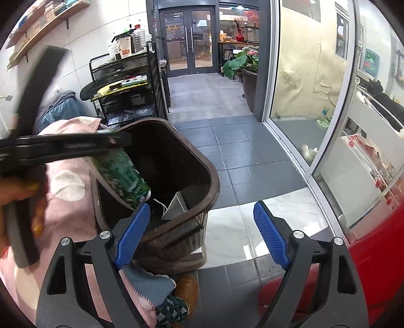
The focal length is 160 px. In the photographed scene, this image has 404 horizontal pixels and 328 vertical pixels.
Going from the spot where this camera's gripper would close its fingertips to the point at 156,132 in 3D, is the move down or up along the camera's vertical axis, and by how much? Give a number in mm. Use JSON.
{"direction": "up", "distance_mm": 119}

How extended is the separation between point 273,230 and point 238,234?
785 mm

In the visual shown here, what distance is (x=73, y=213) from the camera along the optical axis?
15.0cm

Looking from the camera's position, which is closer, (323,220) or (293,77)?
(323,220)

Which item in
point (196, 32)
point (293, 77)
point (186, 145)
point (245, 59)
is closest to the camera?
point (186, 145)

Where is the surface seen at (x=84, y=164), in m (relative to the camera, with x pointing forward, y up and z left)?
(0.251, -0.001, 0.241)

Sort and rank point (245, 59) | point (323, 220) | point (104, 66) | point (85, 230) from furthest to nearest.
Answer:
point (245, 59) → point (323, 220) → point (104, 66) → point (85, 230)

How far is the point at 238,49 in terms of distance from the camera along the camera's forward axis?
3.15m

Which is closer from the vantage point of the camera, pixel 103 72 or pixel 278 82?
pixel 103 72

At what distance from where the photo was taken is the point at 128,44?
537mm

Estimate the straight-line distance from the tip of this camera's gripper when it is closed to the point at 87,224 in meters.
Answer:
0.17

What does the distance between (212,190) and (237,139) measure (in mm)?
1201

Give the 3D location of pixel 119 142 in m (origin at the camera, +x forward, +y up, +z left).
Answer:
(0.157, 0.024, 0.094)

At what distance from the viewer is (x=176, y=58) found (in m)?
3.44

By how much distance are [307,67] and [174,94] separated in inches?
89.91

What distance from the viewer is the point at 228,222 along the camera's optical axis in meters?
0.82

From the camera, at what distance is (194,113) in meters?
2.07

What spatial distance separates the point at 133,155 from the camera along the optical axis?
0.41m

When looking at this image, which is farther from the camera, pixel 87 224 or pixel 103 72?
pixel 103 72

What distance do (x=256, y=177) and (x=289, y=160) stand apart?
360 millimetres

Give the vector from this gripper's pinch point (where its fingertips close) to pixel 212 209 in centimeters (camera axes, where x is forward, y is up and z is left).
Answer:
(75.7, -23.2, -6.0)

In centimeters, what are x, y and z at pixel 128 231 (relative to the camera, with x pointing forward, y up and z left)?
(7.6, -3.9, 4.3)

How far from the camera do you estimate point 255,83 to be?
4.985 ft

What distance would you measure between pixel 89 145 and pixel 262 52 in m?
1.51

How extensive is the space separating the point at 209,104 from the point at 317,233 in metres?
2.12

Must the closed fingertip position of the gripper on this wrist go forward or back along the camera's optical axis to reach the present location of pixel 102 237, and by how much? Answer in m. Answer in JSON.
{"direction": "back", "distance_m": 0.064}

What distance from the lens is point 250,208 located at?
0.88 metres
